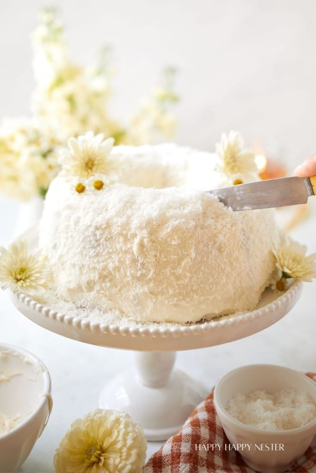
Q1. Distance of the cake stand pedestal base from the lens in inches? Number only.
A1. 34.5

Q2. How far into the scene is the white chrysanthemum at pixel (87, 157), counting from the camera in inches? Number only.
A2. 32.1

Q3. What depth does the camera see the white vase at in inches? Number only.
A3. 44.4

Q4. What's the camera's distance to the spot at pixel (232, 271) in inches? Number only.
A4. 30.0

Q5. Guess how far the spot at pixel (165, 267) is from the lens. I need it in inches. Number only.
A5. 29.4

Q6. How far from the camera would you say the spot at pixel (168, 227) is in inches? Number only.
A6. 29.5

Q7. Please report the distance between the lens and the spot at pixel (96, 258). I need it in inches. Number only.
A7. 29.9

Q8. How far is the cake stand pedestal base at pixel (154, 394) located from the white chrysanthemum at pixel (87, 157) in inches? Number only.
A8. 10.8

